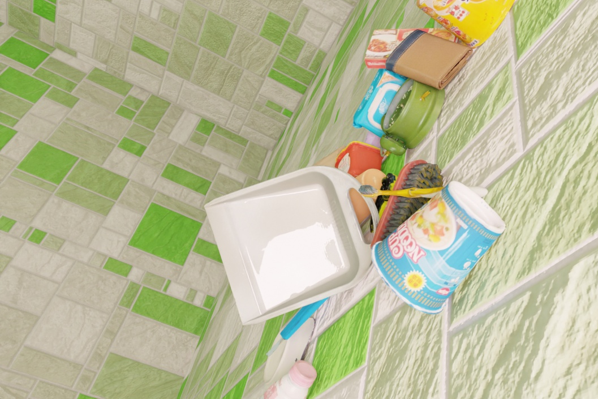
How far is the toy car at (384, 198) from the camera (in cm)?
82.1
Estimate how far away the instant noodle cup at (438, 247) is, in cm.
52.4
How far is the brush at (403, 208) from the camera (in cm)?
68.7
